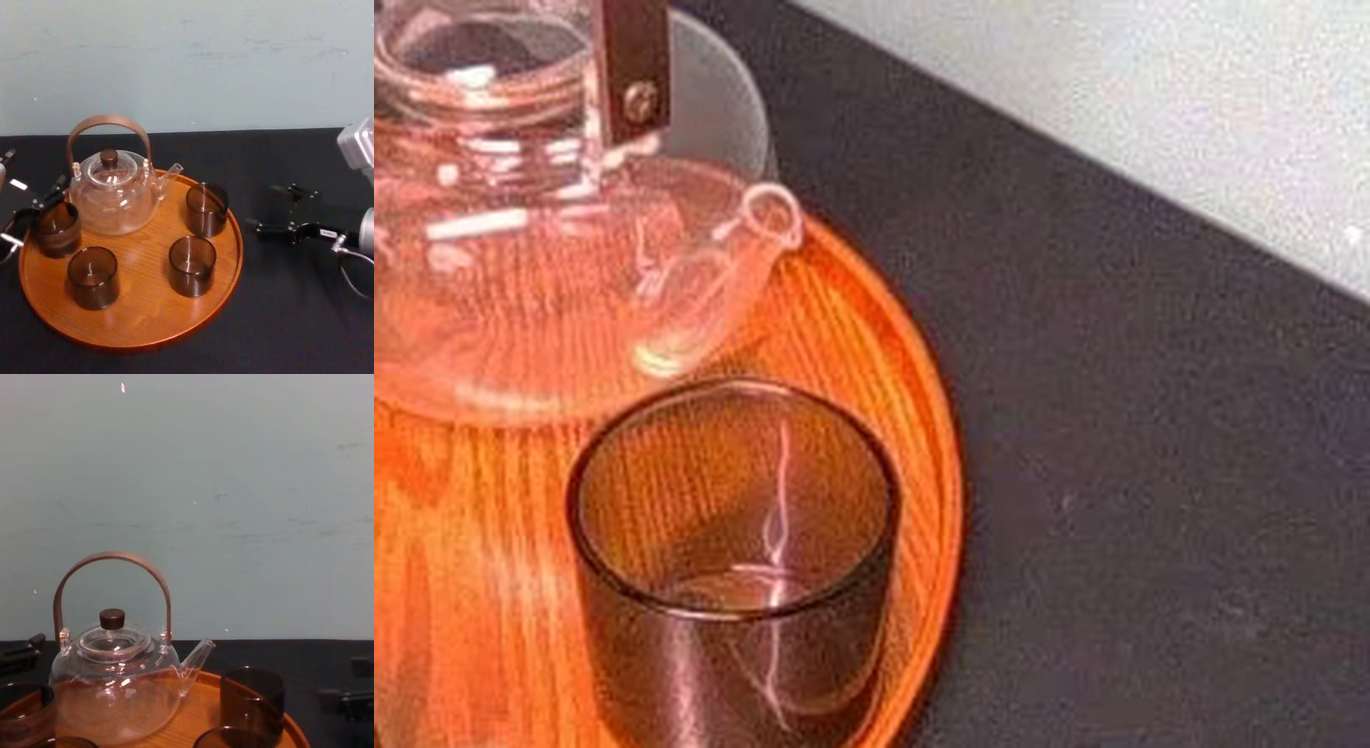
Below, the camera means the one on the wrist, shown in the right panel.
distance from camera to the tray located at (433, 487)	34 cm
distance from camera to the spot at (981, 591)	32 cm
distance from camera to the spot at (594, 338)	32 cm
